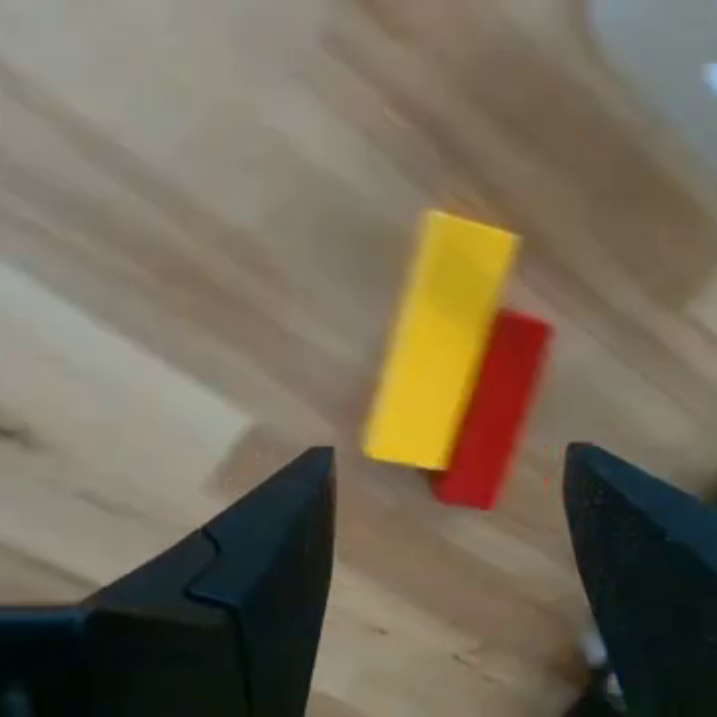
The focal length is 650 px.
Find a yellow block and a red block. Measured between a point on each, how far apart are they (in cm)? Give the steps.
Yellow block: pixel (441, 339), depth ≈ 23.2 cm
Red block: pixel (492, 411), depth ≈ 24.0 cm
Offset across the image ≈ 3.3 cm
Depth offset = 24.0 − 23.2 = 0.8 cm
Total distance = √(offset across the image² + depth offset²) = √(3.3² + 0.8²) = 3.4 cm
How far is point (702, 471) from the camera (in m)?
0.282
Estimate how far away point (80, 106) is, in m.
0.203
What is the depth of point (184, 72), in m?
0.205
